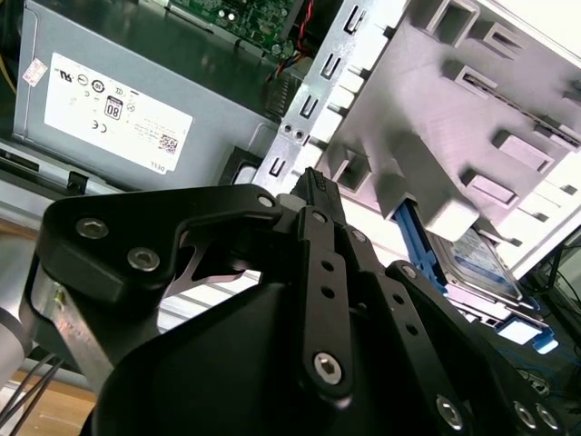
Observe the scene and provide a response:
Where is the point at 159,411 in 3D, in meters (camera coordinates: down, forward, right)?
(0.029, 0.052, -0.019)

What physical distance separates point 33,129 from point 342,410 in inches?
9.11

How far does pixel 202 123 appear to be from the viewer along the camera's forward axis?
20.2 cm

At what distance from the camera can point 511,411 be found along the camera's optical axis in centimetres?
7.4

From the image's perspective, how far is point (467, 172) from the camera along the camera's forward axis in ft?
1.23

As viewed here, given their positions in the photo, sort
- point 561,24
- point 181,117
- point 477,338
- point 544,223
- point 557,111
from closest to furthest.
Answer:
point 477,338, point 181,117, point 561,24, point 557,111, point 544,223

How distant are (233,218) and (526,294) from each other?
0.995ft

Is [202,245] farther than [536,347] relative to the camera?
No

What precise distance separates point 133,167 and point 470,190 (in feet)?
1.09

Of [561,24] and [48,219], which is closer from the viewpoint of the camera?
[48,219]

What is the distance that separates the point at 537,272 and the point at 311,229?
1.43 metres

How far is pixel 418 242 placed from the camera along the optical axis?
0.31m

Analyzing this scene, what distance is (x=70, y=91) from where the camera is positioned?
0.640 ft

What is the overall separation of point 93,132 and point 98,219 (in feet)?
0.50

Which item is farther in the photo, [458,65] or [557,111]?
[557,111]

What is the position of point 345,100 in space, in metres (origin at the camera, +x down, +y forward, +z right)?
(-0.112, 0.347, 0.054)

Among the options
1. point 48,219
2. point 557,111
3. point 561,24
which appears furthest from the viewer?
point 557,111

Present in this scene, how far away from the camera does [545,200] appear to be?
39.6 cm

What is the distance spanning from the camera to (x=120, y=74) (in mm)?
190

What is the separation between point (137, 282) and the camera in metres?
0.07

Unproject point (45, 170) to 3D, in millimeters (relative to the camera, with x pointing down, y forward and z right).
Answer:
(-27, 211, -144)

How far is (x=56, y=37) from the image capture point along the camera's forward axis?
181 mm

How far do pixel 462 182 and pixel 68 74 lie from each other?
1.170ft
